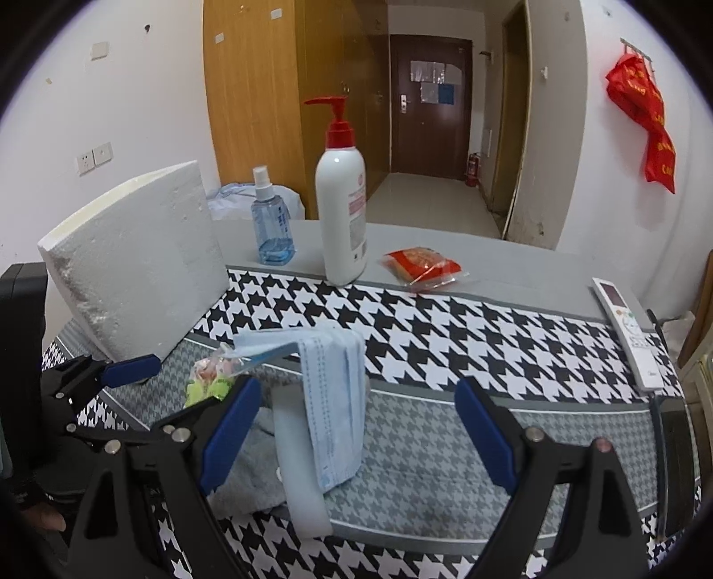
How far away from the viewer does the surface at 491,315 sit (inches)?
About 10.2 in.
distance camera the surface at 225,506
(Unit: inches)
I'd estimate 4.5 in.
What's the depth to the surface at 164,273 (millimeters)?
211 mm or so.
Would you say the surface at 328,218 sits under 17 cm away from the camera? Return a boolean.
False
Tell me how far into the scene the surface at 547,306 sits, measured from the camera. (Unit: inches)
Maybe 10.5 in.
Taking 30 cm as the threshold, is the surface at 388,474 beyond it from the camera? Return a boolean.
False
